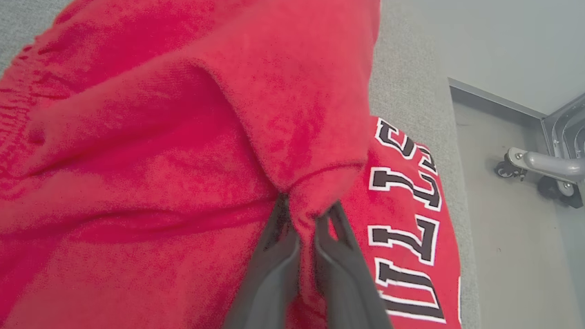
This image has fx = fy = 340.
Locate the red cloth with one point. Write "N/A" for anything that's not in the picture.
(413,265)
